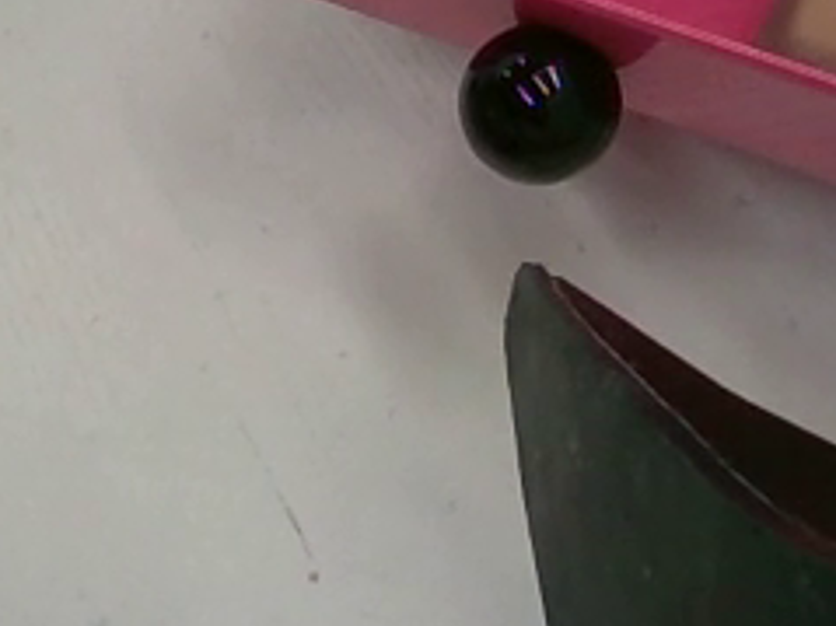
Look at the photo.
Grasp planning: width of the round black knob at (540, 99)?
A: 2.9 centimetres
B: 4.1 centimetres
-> A
